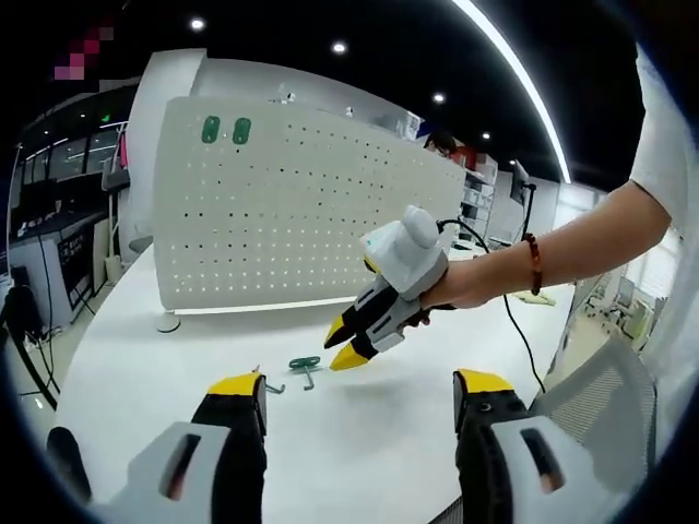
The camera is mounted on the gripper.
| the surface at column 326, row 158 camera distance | 37.0 centimeters |
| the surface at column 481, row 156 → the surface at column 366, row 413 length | 540.1 centimeters |
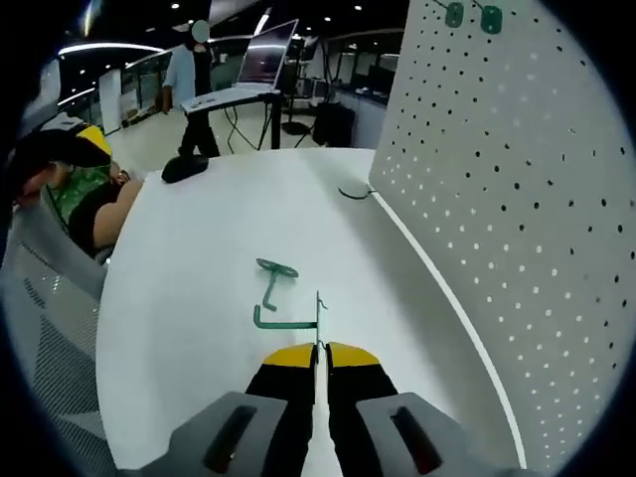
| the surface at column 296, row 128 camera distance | 278.3 centimeters |
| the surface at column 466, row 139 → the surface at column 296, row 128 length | 314.4 centimeters |
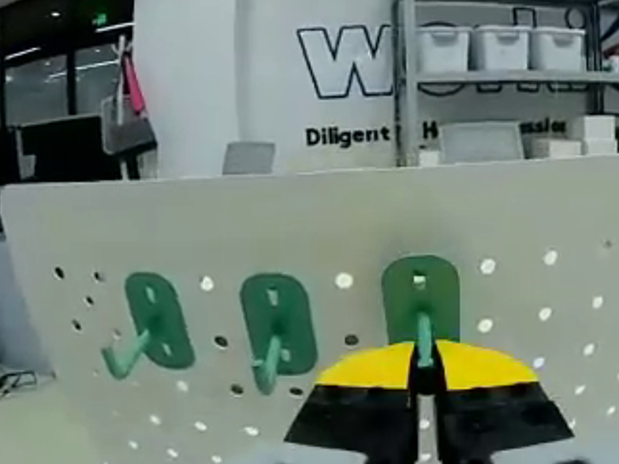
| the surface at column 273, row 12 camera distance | 229.9 centimeters |
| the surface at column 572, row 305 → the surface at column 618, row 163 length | 6.1 centimeters |
